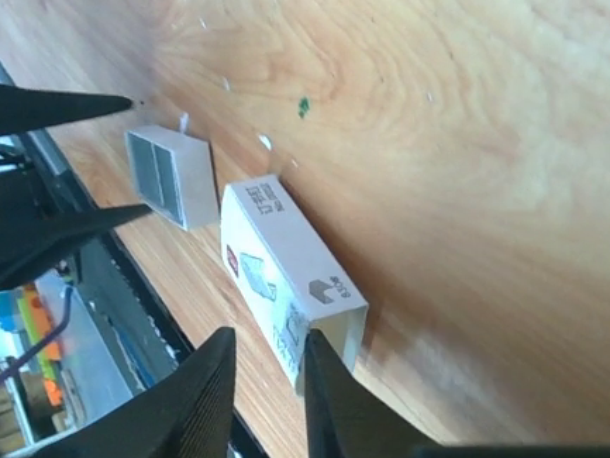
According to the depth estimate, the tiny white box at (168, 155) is 20.9cm from the camera.
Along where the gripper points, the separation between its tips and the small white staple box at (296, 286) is 0.9cm.
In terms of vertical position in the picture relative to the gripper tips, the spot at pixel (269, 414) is further down.
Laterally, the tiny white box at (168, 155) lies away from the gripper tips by 3.7cm left.
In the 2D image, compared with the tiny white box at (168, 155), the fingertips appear lower.
